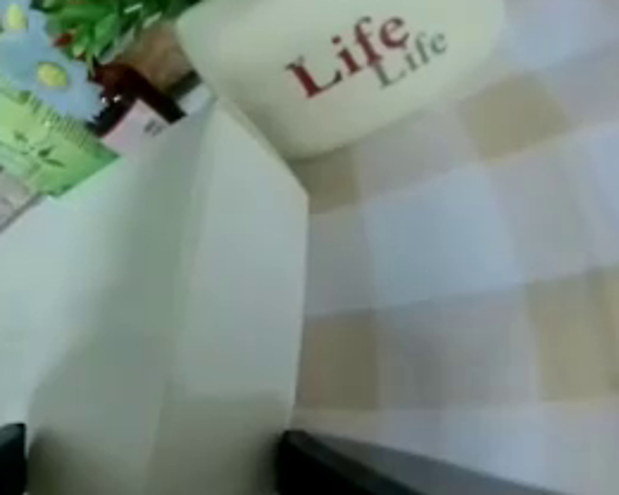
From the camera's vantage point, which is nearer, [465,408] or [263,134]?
[465,408]

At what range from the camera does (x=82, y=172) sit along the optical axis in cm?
21.1

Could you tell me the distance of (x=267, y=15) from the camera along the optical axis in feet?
0.332

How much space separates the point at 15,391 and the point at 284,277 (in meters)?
0.094

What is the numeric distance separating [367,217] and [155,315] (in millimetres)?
79

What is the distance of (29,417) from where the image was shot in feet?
0.249

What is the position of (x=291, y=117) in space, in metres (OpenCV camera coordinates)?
(-0.005, -0.046, 0.129)

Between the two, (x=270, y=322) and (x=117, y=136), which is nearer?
(x=270, y=322)

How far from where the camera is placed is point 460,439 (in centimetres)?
9.0

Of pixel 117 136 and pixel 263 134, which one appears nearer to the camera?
pixel 263 134

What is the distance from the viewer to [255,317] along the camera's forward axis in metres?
0.093

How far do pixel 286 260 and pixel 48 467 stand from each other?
89 millimetres

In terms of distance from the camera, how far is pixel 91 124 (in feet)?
0.526

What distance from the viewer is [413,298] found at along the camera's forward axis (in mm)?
111

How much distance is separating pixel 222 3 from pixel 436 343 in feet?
0.377

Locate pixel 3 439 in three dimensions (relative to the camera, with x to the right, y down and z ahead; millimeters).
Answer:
(-65, 46, 55)

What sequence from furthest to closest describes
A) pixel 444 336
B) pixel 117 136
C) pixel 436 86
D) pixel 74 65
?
pixel 117 136 > pixel 436 86 > pixel 444 336 > pixel 74 65

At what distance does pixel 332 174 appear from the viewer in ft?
0.465

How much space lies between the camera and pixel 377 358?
0.108 meters

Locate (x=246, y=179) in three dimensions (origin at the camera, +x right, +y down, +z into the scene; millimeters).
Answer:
(-17, -19, 101)

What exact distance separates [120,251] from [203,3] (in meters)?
0.082

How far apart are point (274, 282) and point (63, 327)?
0.210ft

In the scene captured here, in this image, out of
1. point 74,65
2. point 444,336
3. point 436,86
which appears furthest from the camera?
point 436,86
